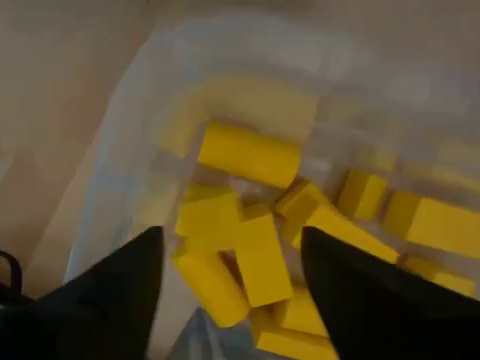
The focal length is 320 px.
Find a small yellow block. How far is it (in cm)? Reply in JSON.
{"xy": [258, 249], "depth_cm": 20.7}
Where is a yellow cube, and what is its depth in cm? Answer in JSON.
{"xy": [416, 264], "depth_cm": 22.3}
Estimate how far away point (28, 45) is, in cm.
21.4
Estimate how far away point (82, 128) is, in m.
0.223
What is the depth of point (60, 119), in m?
0.222
